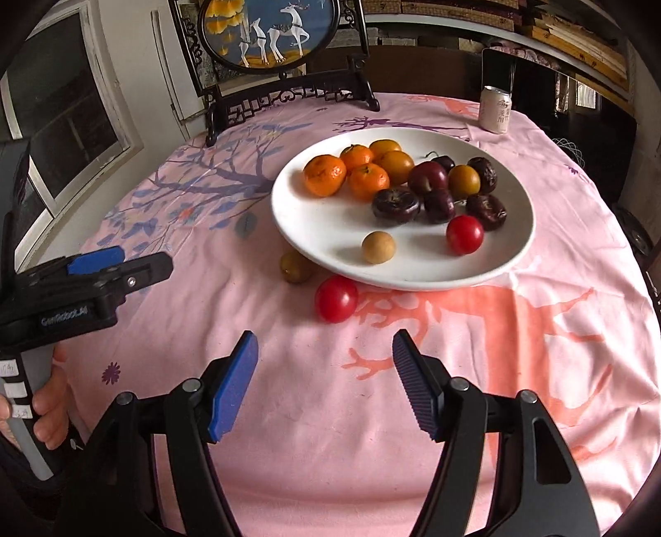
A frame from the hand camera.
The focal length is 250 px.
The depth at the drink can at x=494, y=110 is 0.32m.
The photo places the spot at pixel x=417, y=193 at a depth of 0.22m.
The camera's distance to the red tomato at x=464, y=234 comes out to 0.17m.
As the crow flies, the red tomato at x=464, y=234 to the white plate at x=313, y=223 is 0.13m.
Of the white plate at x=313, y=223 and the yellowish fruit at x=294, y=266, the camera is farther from the white plate.
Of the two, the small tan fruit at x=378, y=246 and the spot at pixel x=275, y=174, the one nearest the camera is the small tan fruit at x=378, y=246.
